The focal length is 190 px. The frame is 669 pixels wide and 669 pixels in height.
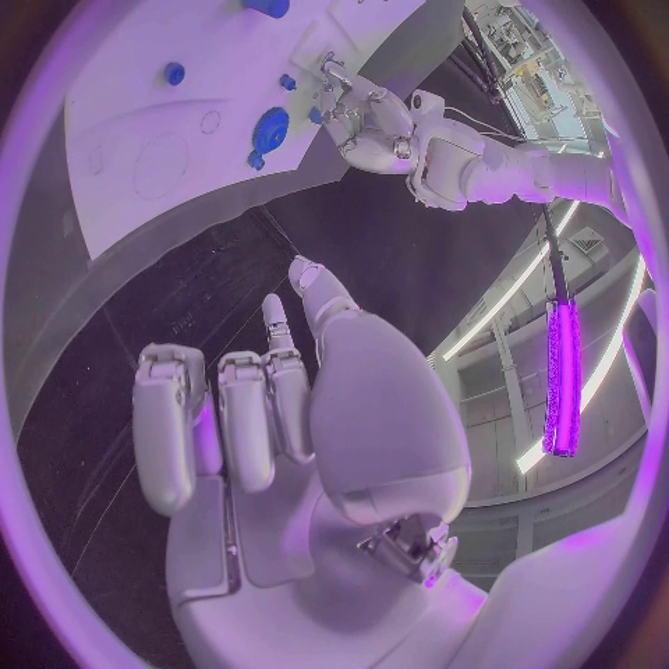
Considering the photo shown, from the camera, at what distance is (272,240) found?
89.8 centimetres

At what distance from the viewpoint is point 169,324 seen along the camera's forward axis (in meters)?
0.564

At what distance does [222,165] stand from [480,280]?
145.8 centimetres

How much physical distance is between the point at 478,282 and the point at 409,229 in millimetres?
617

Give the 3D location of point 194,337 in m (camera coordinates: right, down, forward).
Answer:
(-0.521, 0.010, 0.629)

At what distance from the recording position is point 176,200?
0.166 meters

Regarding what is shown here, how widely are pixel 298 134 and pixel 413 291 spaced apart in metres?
1.035

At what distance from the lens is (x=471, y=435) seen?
6.660ft

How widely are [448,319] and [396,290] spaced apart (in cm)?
45.5

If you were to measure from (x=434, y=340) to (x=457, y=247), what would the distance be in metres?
0.566

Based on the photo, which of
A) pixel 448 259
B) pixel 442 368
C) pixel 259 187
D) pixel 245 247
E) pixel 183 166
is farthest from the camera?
pixel 442 368

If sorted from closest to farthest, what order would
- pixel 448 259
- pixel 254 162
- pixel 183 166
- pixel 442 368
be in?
pixel 183 166 → pixel 254 162 → pixel 448 259 → pixel 442 368

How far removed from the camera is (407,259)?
1022 millimetres

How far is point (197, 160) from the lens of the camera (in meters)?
0.151

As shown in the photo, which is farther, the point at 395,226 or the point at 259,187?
the point at 395,226

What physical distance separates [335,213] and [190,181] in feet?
2.869

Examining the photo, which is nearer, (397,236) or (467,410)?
(397,236)

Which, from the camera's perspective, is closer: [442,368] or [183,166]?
[183,166]

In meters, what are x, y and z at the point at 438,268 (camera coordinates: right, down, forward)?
(0.690, -0.331, 1.026)

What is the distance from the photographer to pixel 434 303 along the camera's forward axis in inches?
44.52

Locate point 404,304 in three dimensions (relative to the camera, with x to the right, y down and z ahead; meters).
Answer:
(0.502, -0.157, 1.155)

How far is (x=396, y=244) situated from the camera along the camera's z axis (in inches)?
38.83

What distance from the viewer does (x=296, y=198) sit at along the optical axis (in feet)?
2.931
